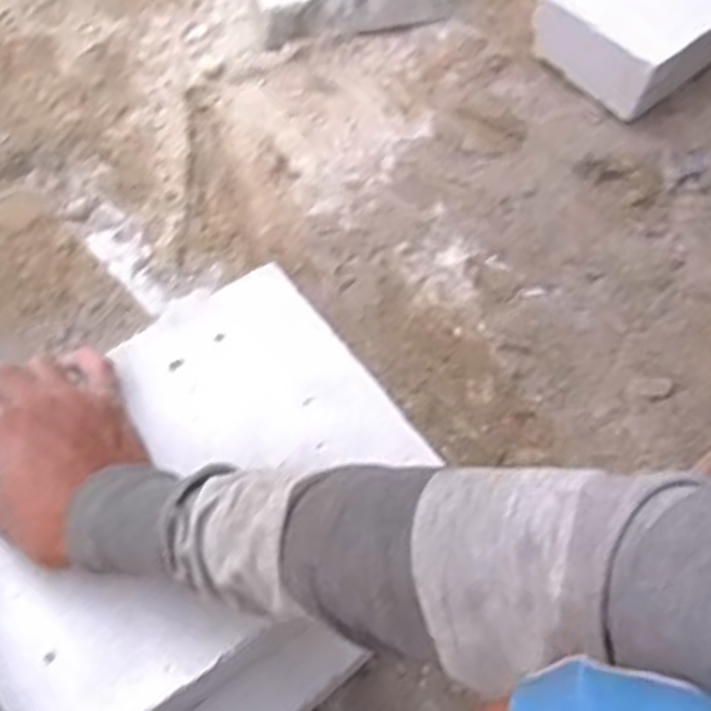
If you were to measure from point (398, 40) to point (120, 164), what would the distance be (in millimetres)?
335

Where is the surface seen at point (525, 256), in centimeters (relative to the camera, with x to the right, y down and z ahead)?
(16.0, -9.4, 88.9)

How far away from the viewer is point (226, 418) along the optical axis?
1.755 feet

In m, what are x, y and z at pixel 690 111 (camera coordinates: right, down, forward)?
(0.343, -0.251, 0.985)

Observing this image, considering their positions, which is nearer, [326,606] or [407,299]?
[326,606]

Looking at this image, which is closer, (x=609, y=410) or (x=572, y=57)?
(x=609, y=410)

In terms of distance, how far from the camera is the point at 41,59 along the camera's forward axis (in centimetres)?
97.5

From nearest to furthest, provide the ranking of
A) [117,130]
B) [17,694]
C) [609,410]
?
[17,694], [609,410], [117,130]

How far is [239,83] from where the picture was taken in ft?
3.14

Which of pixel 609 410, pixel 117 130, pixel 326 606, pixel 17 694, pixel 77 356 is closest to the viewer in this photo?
pixel 326 606

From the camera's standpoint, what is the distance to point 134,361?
1.773 feet

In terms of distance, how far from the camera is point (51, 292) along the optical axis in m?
0.81

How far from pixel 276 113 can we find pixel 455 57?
207 millimetres

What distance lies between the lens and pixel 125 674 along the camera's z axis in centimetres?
45.3

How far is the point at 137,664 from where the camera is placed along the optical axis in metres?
0.46

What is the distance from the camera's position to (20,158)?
0.89 metres

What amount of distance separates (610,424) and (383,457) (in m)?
0.34

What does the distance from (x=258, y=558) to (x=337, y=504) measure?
46mm

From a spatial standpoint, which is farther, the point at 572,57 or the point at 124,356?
the point at 572,57

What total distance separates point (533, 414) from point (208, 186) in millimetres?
381

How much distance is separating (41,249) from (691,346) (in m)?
0.60

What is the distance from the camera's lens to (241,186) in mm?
896

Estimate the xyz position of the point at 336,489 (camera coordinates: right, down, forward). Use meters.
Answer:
(-0.009, 0.058, 0.386)
